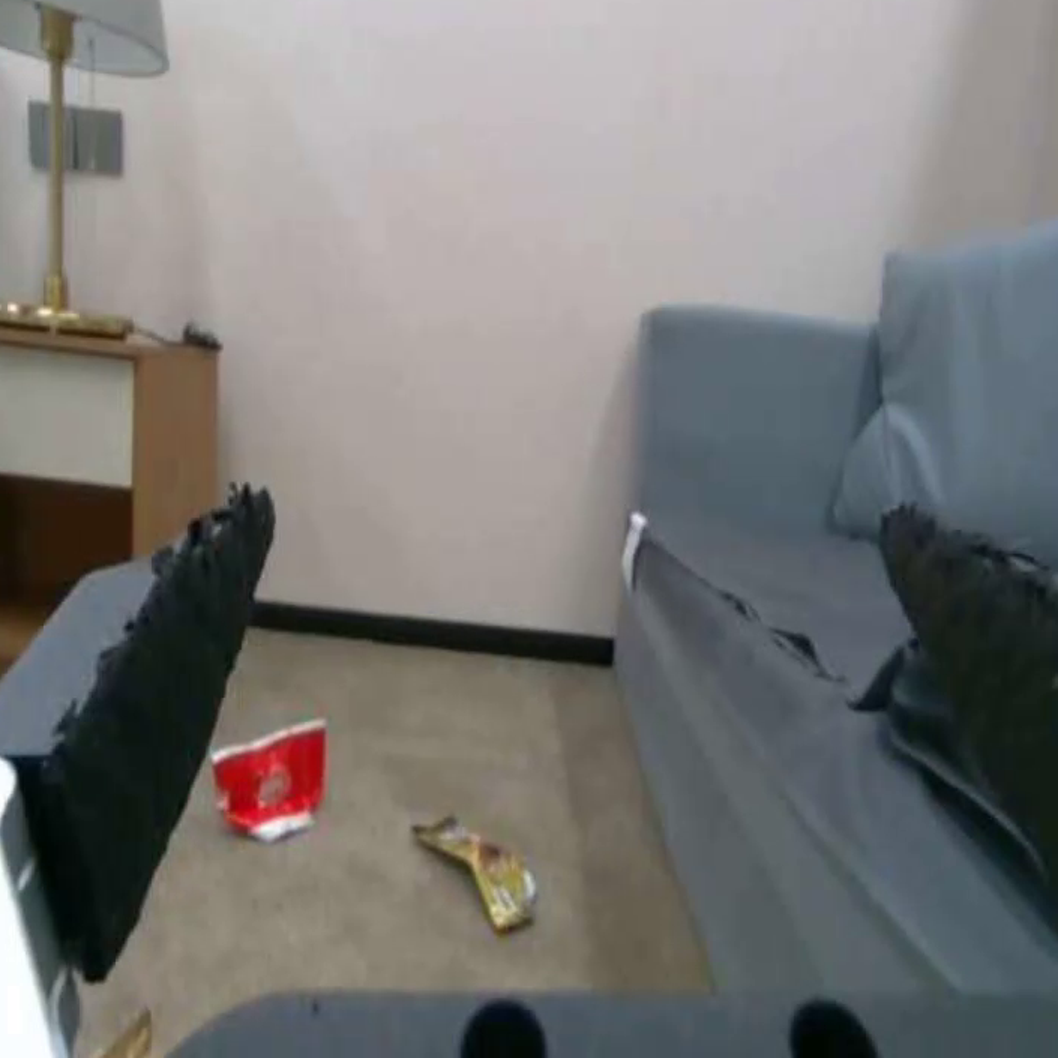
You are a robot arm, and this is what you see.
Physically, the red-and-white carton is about 14.4 cm in length.
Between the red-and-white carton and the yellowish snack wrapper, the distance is 28.7 cm.
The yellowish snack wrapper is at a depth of 88.3 cm.
